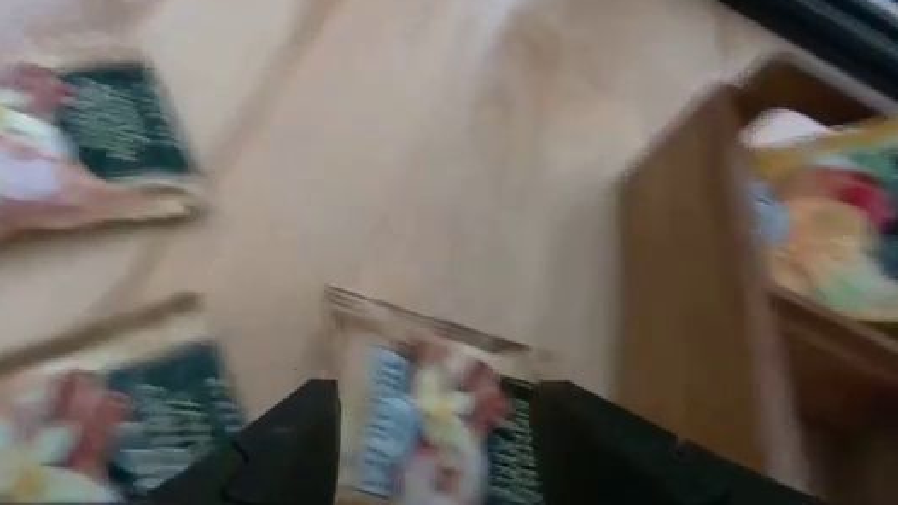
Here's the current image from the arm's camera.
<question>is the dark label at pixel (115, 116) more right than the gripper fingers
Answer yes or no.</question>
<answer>no</answer>
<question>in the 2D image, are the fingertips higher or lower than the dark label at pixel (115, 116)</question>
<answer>lower</answer>
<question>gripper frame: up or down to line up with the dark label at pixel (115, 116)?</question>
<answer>up</answer>
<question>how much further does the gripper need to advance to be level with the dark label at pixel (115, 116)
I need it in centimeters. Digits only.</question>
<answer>5.9</answer>
